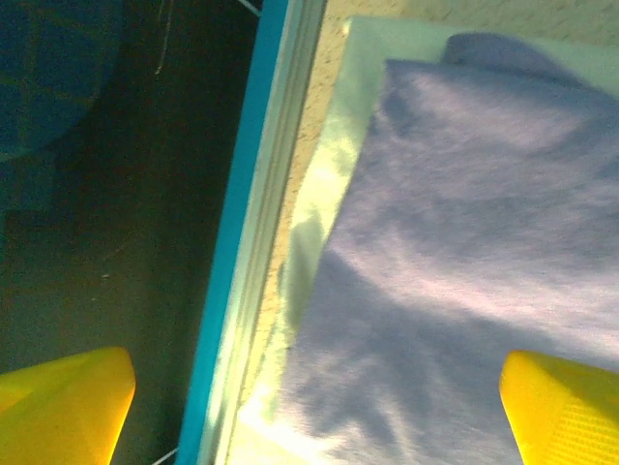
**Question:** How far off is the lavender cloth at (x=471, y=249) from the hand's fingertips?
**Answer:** 9.2 cm.

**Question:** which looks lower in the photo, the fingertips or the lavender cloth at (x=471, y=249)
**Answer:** The fingertips.

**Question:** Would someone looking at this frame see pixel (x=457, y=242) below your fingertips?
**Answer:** No.

